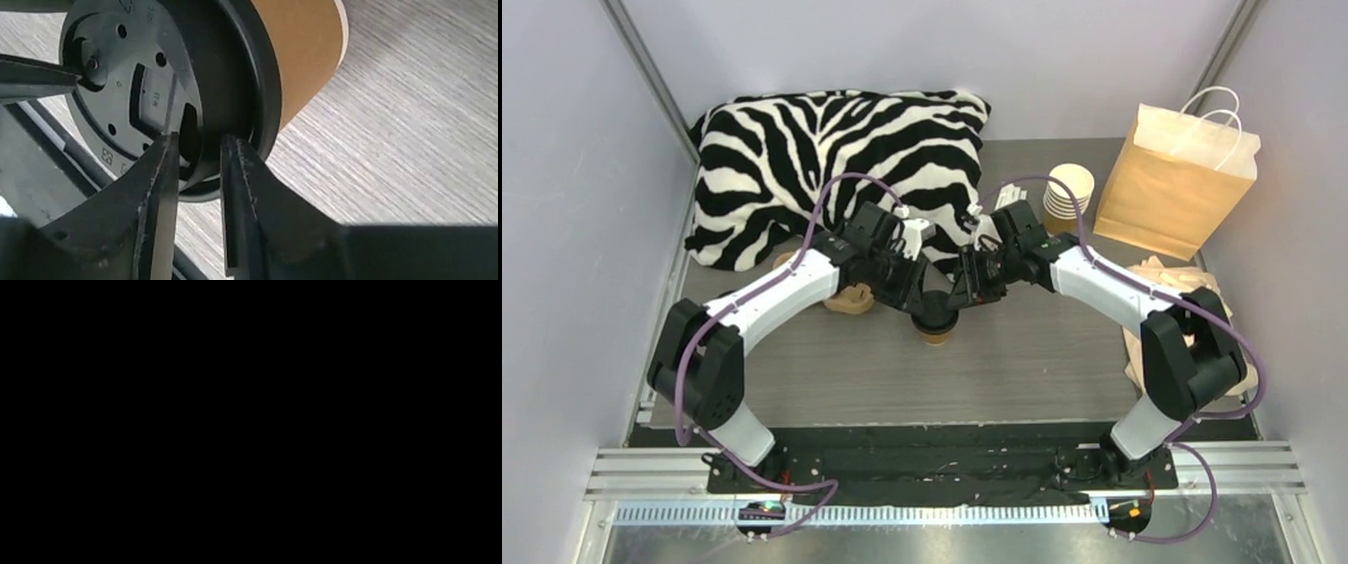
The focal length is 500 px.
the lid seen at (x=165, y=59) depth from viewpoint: 149 mm.
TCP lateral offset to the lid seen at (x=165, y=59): 11 mm to the left.
